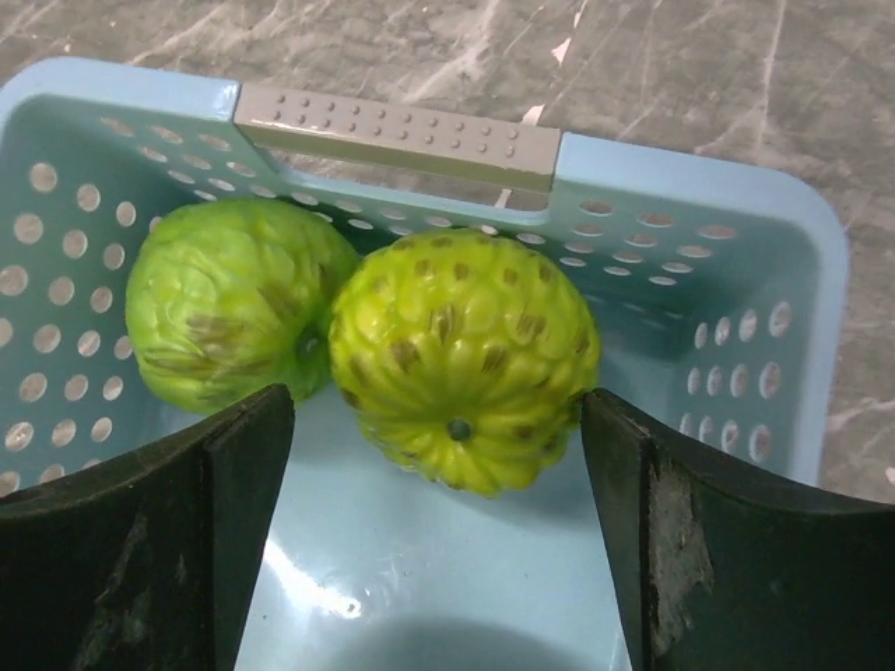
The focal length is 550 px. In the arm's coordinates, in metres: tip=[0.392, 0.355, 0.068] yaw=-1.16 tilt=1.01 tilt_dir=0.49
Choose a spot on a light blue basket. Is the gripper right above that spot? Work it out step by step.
Light blue basket: at (709, 264)
Going straight down, the gripper lands at: (446, 393)
Offset right in the image ~ 0.072 m
Offset up in the image ~ 0.034 m
Image right, in the arm's axes = (cos(yaw), sin(yaw)) = (cos(-1.16), sin(-1.16)) = (0.399, -0.917)
Image up, in the arm's axes = (-sin(yaw), cos(yaw)) = (0.917, 0.399)
Move = offset right * image right + offset up * image up = 0.072 * (0.399, -0.917) + 0.034 * (0.917, 0.399) = (0.060, -0.052) m
Goal = tip + move = (0.392, 0.355) + (0.060, -0.052) = (0.452, 0.303) m
Distance to move = sqrt(0.060**2 + (-0.052)**2) = 0.079 m
Lined up (within 0.02 m)? 0.079 >= 0.02, so no
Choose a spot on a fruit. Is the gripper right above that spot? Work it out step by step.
Fruit: at (464, 338)
Going straight down, the gripper lands at: (446, 393)
Offset right in the image ~ 0.007 m
Offset up in the image ~ 0.012 m
Image right, in the arm's axes = (cos(yaw), sin(yaw)) = (cos(-1.16), sin(-1.16)) = (0.399, -0.917)
Image up, in the arm's axes = (-sin(yaw), cos(yaw)) = (0.917, 0.399)
Move = offset right * image right + offset up * image up = 0.007 * (0.399, -0.917) + 0.012 * (0.917, 0.399) = (0.014, -0.002) m
Goal = tip + move = (0.392, 0.355) + (0.014, -0.002) = (0.406, 0.353) m
Distance to move = sqrt(0.014**2 + (-0.002)**2) = 0.014 m
Lined up (within 0.02 m)? 0.014 < 0.02, so yes
